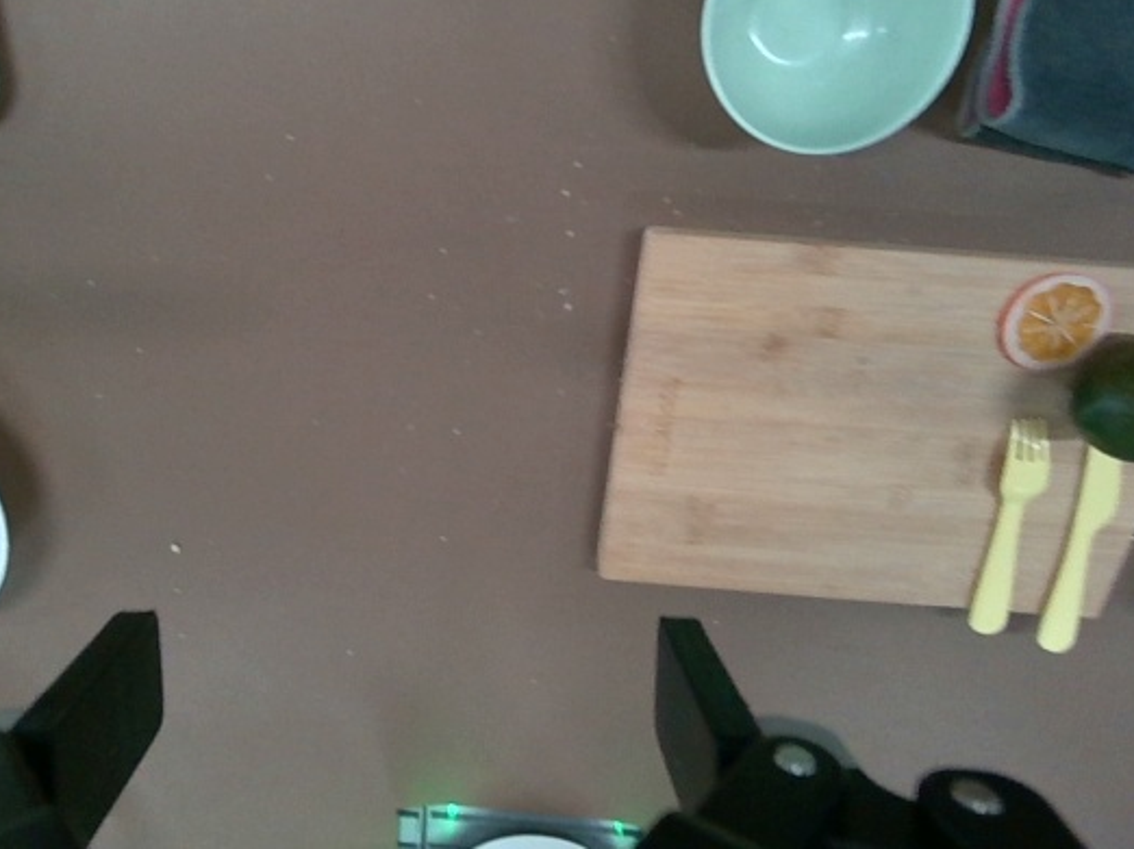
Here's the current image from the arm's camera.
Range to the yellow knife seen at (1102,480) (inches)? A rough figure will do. 20 in
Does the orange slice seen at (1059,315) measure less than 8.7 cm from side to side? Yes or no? Yes
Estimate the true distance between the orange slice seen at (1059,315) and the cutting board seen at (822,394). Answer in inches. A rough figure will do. 5 in
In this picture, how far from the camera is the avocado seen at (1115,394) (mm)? 441 mm
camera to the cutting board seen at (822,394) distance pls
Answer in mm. 494 mm
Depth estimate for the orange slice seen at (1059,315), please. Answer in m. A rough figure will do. 0.46 m
